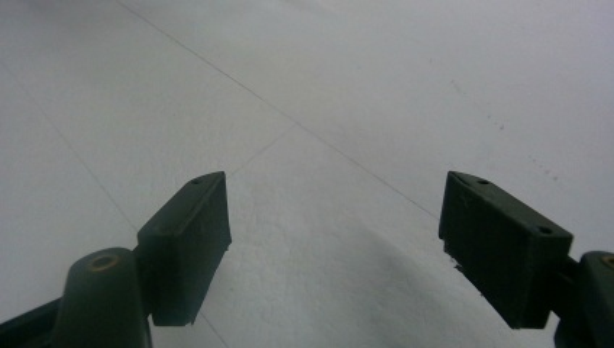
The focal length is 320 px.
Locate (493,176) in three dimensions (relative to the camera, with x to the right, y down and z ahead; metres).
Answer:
(0.091, 0.001, 0.153)

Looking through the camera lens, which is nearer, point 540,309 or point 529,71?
point 540,309

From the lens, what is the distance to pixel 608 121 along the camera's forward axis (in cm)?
17.2

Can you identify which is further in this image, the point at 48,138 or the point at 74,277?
the point at 48,138

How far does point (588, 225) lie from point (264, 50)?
20.1 centimetres

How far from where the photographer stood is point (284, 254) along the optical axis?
0.436 feet

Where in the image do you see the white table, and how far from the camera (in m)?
(348,87), 0.190 m

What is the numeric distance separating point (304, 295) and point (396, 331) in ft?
0.12

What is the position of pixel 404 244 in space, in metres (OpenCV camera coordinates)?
(0.042, 0.030, 0.135)

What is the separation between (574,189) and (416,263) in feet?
0.29

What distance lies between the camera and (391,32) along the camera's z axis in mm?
223

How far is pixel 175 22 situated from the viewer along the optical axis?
0.763ft

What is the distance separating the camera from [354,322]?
118 mm

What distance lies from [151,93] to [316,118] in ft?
0.33

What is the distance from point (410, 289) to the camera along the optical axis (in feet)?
0.41

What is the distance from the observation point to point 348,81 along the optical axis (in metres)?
0.19

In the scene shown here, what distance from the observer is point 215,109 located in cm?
18.1

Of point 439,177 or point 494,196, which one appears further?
point 439,177
